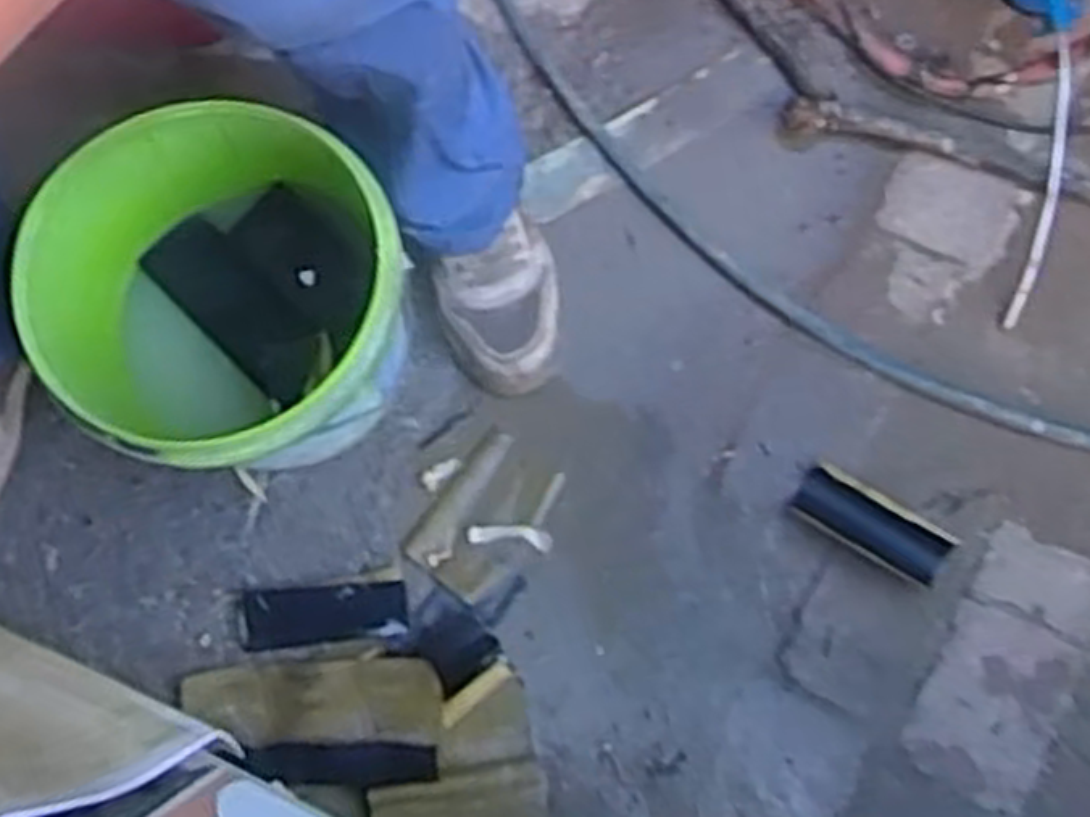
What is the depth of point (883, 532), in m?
1.065
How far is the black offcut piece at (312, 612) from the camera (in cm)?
107.3
